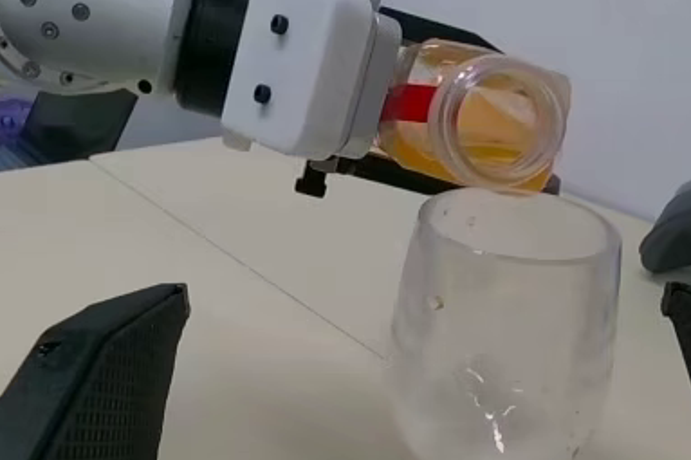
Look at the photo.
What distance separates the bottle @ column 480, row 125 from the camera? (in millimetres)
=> 206 millimetres
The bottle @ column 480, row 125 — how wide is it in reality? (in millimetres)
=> 53 millimetres
